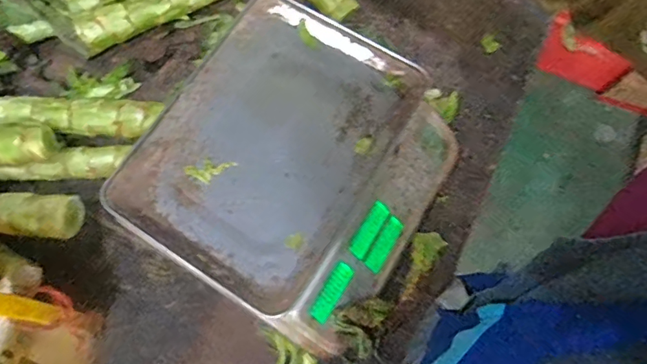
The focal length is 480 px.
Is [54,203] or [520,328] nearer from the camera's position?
[520,328]

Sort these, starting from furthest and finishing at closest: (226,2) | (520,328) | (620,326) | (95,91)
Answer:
(226,2) > (95,91) > (520,328) > (620,326)

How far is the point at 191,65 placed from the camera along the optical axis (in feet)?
2.276

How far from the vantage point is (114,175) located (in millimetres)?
511

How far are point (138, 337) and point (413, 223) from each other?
0.361m

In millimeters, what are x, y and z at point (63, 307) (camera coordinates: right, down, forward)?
(-246, 119, 436)

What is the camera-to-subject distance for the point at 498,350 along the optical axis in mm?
299

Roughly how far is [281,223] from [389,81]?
212 millimetres

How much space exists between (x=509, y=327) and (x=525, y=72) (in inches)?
19.53

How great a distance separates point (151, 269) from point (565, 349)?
47.7 centimetres

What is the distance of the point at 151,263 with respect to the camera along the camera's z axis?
1.956 feet

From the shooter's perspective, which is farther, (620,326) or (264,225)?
(264,225)

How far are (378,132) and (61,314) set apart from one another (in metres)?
0.375

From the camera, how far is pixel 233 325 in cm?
58.0

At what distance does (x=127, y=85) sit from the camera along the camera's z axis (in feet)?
2.177

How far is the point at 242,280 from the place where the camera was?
485mm

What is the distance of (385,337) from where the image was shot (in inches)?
22.30

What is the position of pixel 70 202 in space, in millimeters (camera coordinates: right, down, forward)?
(-288, 23, 521)

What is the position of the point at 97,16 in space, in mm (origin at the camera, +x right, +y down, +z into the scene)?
(-317, -231, 641)

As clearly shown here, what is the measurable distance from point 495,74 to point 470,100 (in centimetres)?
5.8

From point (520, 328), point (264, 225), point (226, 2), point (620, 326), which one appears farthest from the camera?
point (226, 2)

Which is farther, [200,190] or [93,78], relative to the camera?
[93,78]

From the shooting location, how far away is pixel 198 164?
1.719ft
